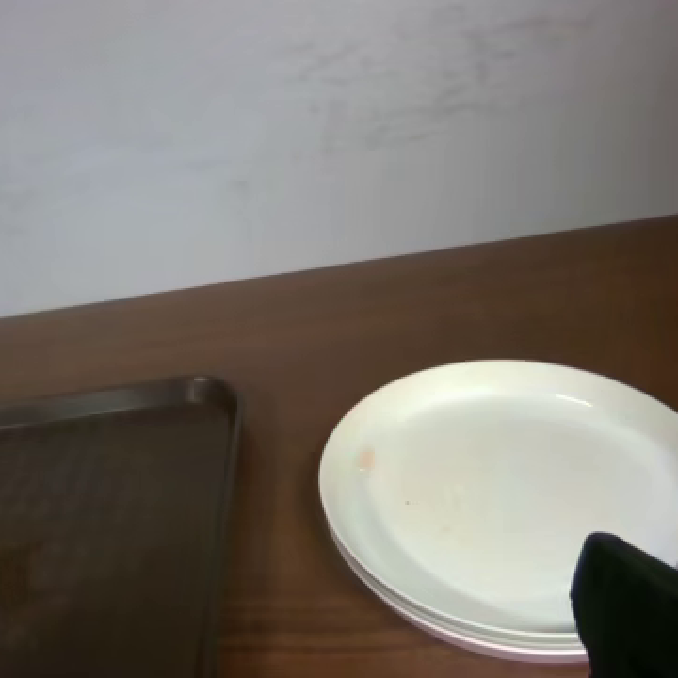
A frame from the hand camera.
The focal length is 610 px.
* **the white plate located at column 500, row 458 left/right from fingers:** right: 118 millimetres
* **TCP advance needed to reach the white plate located at column 500, row 458:** 202 millimetres
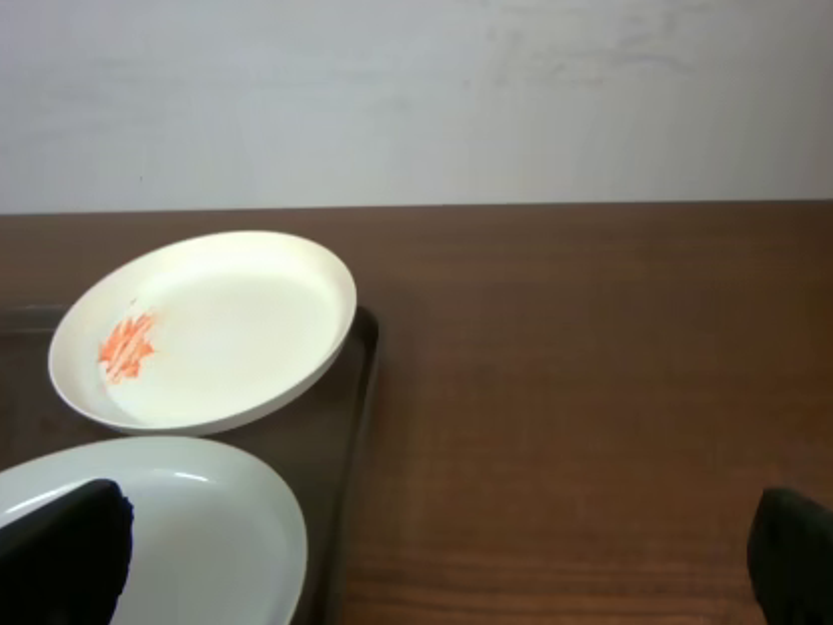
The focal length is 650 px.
* **the black tray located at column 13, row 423 left/right from fingers:** left: 249 millimetres
* **TCP advance needed to reach the black tray:** 234 millimetres
